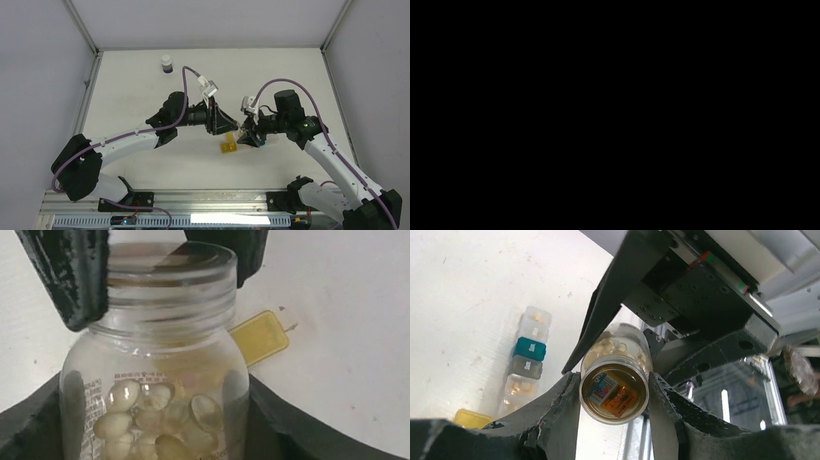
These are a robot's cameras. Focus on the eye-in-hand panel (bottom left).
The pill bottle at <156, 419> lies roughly 5.5 cm from the fingertips.
